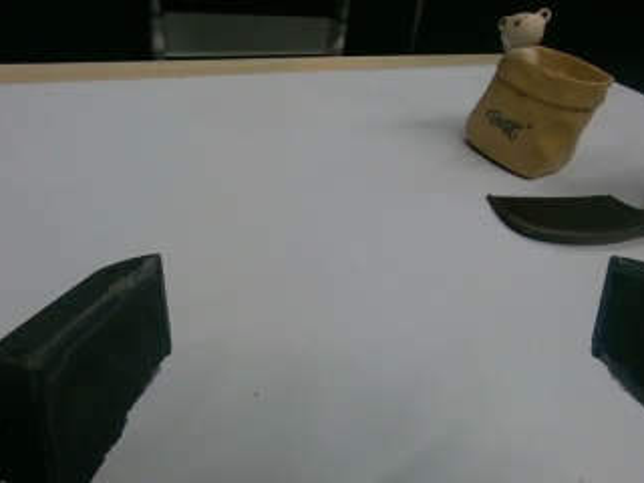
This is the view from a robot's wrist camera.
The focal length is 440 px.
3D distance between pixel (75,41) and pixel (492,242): 141.8 cm
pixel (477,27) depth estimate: 152.9 cm
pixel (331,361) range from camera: 18.0 cm
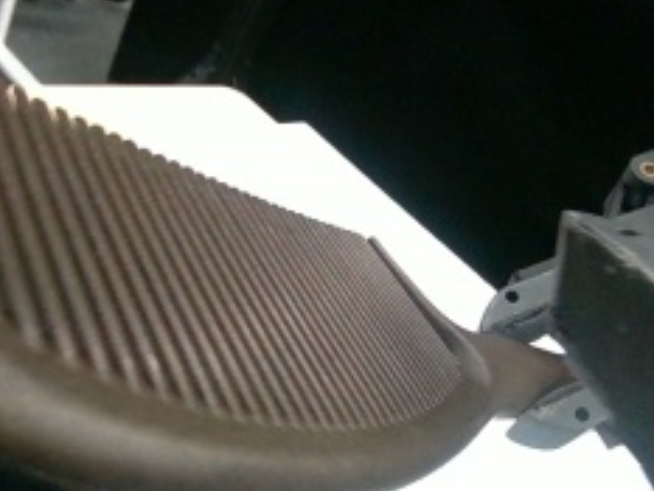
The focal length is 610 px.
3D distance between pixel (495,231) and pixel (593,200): 22.8 cm
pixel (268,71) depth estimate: 166.7 cm
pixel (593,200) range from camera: 128.8 cm
